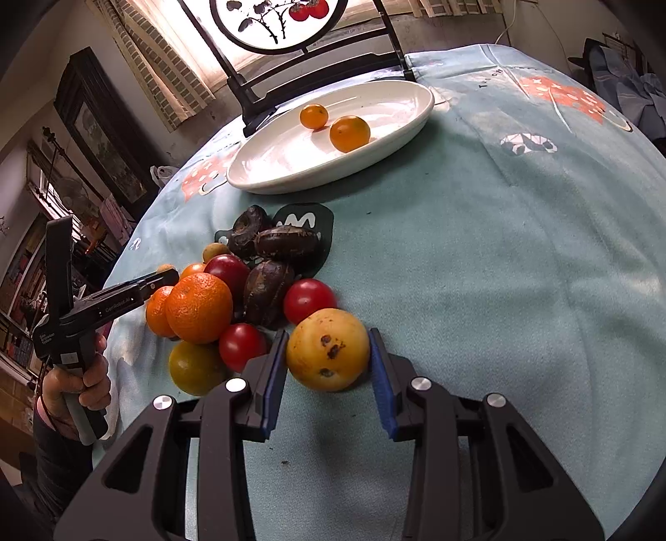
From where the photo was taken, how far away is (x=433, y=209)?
15.8 cm

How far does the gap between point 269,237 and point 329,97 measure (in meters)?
0.303

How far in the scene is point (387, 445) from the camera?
92 millimetres

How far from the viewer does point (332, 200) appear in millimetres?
210

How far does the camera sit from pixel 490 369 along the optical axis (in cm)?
9.1

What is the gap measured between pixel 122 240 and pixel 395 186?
2.247m

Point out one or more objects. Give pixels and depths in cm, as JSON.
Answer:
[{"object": "plate", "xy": [267, 167], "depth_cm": 29.4}, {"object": "spotted yellow fruit", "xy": [328, 355], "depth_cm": 9.9}]

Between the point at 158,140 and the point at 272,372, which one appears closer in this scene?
the point at 272,372

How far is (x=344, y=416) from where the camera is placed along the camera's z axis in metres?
0.109

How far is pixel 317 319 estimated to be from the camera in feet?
0.356

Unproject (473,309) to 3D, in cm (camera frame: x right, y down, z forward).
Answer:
(7.0, 1.9, 11.1)

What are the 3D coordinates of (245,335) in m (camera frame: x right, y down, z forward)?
(-0.048, 0.036, 0.136)

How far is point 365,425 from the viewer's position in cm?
10.2

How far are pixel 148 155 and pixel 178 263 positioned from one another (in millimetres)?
1570

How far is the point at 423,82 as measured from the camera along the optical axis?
0.304 m

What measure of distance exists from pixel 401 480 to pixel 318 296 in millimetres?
101

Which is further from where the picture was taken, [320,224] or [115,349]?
[115,349]

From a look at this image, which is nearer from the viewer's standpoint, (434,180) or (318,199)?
(434,180)
